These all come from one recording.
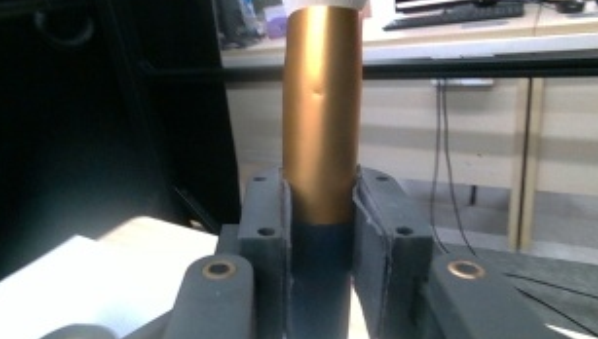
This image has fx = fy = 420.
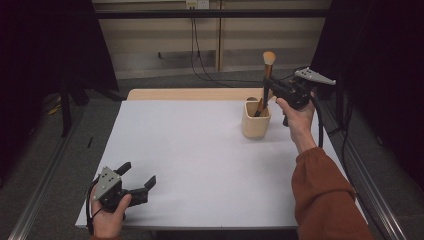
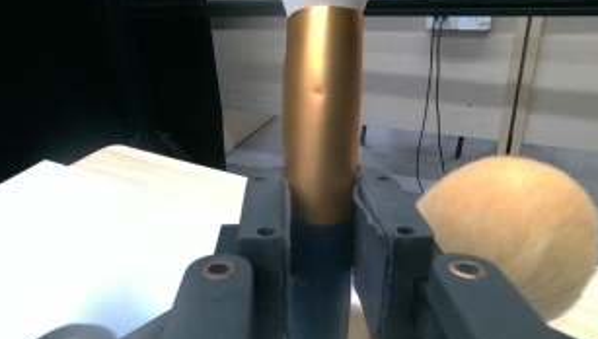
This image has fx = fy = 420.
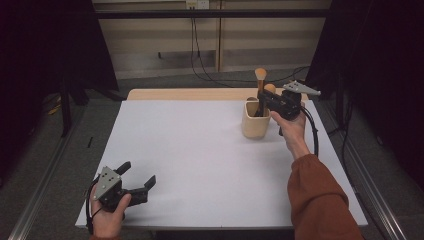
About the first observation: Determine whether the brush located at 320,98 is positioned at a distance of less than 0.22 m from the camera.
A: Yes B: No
A
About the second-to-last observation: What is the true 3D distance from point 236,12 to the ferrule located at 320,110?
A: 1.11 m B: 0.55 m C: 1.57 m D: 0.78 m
A
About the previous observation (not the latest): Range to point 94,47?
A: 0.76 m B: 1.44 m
B
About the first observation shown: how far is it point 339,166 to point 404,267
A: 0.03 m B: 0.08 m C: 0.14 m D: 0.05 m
A
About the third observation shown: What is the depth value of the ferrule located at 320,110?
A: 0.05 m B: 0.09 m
B
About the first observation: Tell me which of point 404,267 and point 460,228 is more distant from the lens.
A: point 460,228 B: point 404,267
A
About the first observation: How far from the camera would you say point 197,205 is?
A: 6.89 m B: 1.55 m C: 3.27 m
B
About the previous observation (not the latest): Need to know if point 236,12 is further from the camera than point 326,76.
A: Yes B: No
A
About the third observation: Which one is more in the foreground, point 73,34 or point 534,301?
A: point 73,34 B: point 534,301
B
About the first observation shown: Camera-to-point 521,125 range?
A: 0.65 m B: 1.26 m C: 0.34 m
B
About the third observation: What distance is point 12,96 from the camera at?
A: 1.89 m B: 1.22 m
B
